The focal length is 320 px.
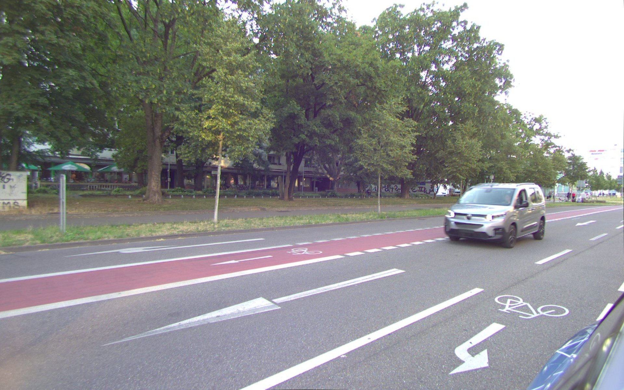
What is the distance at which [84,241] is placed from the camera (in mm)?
8580

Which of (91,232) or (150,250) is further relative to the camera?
(91,232)

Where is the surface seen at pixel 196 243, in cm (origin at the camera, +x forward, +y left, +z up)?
(895, 309, -140)

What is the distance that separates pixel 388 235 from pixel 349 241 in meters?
1.99

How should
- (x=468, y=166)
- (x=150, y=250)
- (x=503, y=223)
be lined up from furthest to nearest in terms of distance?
1. (x=468, y=166)
2. (x=503, y=223)
3. (x=150, y=250)

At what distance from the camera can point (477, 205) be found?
30.9 ft

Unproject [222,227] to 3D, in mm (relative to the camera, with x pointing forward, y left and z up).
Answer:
(11409, 3016, -1241)

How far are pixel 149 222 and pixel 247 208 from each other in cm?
748

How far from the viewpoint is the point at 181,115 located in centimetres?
1135

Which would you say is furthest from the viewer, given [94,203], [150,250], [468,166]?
[468,166]

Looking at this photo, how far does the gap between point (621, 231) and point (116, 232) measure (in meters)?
18.2

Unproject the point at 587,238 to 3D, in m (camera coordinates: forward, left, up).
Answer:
(10.88, -9.44, -1.52)

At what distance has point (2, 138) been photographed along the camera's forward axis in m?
13.7

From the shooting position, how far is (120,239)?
9092 mm

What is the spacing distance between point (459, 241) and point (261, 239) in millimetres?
5958

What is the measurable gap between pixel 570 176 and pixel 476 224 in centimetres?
4547

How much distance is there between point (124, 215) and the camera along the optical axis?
14.1 m

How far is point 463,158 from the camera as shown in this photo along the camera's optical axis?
84.1 feet

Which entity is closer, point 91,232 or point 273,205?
point 91,232

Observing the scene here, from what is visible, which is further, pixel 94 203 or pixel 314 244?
pixel 94 203

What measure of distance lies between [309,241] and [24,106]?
9851 millimetres

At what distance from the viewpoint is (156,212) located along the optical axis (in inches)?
592

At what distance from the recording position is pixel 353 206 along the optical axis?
2371 centimetres
